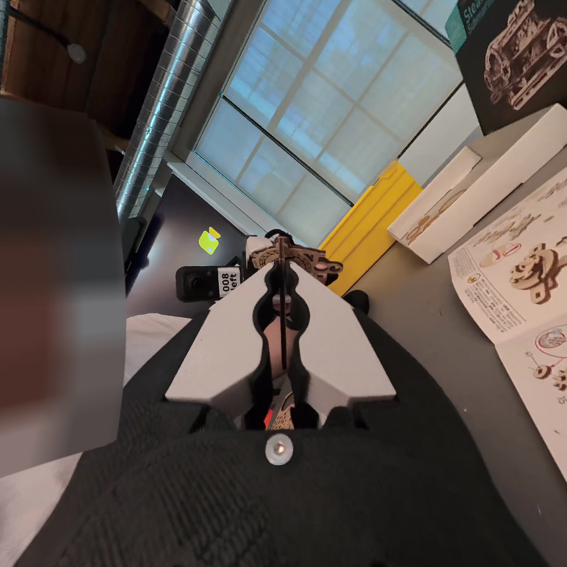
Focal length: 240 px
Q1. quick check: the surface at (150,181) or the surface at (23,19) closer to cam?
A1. The surface at (23,19)

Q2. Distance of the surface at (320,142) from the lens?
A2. 2.6 meters

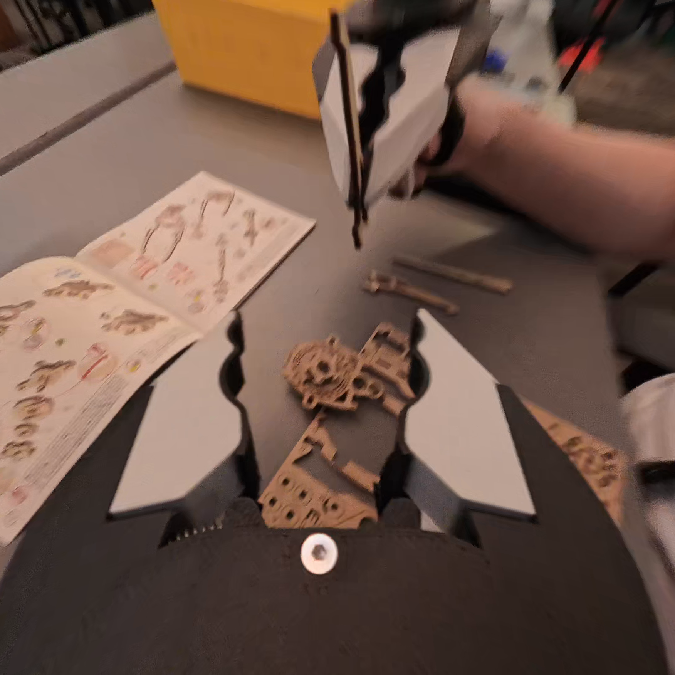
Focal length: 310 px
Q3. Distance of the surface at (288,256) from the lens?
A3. 0.3 meters

